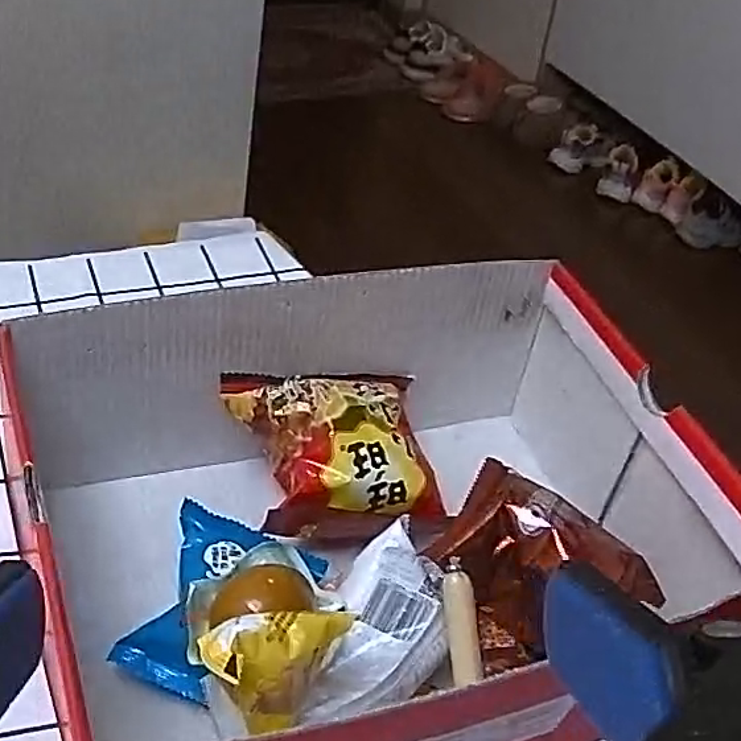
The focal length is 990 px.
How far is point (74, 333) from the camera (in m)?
0.428
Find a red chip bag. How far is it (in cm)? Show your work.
Location: (340, 440)
Edges: (322, 378), (339, 510)
Apparent span = √((339 − 322)² + (510 − 378)²) = 133 px
True span ≈ 6.3 cm
Distance from the camera = focal length × true span / apparent span = 990 × 6.3 / 133 = 46.9 cm
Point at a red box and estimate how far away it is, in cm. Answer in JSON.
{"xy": [119, 428], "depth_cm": 47.0}
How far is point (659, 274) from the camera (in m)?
2.158
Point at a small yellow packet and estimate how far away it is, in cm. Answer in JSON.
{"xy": [266, 661], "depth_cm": 31.3}
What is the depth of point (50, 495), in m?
0.476
